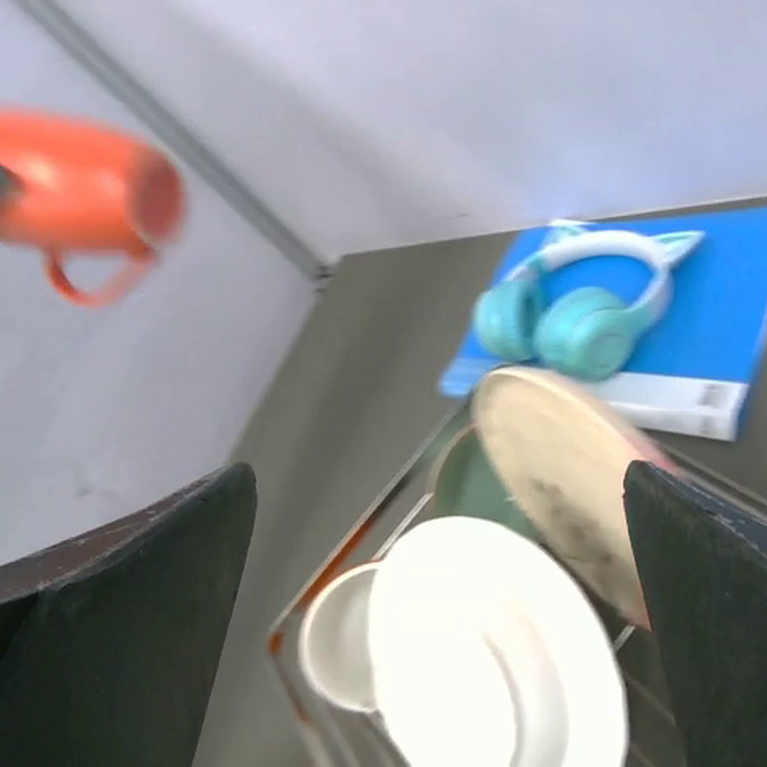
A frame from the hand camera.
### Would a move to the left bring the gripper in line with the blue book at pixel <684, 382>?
No.

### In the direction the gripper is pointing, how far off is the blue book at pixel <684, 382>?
0.266 metres.

